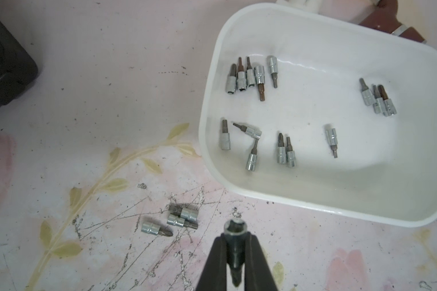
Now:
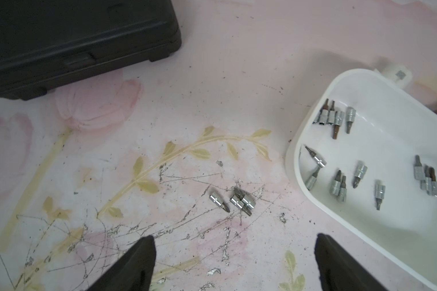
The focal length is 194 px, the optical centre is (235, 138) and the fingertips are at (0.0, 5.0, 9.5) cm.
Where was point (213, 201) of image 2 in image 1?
[148, 232]
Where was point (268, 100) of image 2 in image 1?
[173, 88]
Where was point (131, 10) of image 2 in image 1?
out of view
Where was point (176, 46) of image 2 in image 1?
[30, 73]
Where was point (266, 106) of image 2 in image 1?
[173, 97]
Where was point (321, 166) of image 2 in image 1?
[257, 138]
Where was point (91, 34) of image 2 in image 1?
out of view
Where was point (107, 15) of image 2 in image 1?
out of view
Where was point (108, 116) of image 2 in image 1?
out of view
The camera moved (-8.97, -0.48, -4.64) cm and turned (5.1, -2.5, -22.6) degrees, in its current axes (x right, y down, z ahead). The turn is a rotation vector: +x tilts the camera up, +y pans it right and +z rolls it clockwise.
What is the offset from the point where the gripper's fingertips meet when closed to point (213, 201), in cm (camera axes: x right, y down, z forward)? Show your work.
In image 1: (148, 232)
Lens distortion: small
Corrected for the turn = (148, 232) rotated by (-5.1, 2.5, 22.6) degrees = (122, 211)
Shift in x = 122 − 213 = -91 px
Pixels from centre = 122 − 235 = -113 px
Depth = (focal length × move right − pixels from centre × move ahead) ÷ shift = (194 × (-8.97) − (-113) × (-4.64)) ÷ (-91) = (-1740.18 − 524.32) ÷ (-91) = -2264.5 ÷ (-91) = 24.9 cm
Right of the camera ≈ -2.7 cm
Down from the camera ≈ 7.6 cm
Offset = (right, down, depth) − fingertips = (-2.7, 7.6, 24.9) − (0.0, 5.0, 9.5) = (-2.7, 2.6, 15.4) cm
Between the fingers? no
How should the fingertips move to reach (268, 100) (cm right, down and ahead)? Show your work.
In image 1: (173, 88)
Lens distortion: small
Corrected for the turn = (173, 88) rotated by (-5.1, 2.5, 22.6) degrees = (203, 89)
Shift in x = 203 − 268 = -65 px
Pixels from centre = 203 − 235 = -32 px
Depth = (focal length × move right − pixels from centre × move ahead) ÷ shift = (194 × (-8.97) − (-32) × (-4.64)) ÷ (-65) = (-1740.18 − 148.48) ÷ (-65) = -1888.66 ÷ (-65) = 29.1 cm
Right of the camera ≈ 5.1 cm
Down from the camera ≈ -5.3 cm
Offset = (right, down, depth) − fingertips = (5.1, -5.3, 29.1) − (0.0, 5.0, 9.5) = (5.1, -10.3, 19.6) cm
Between the fingers? no
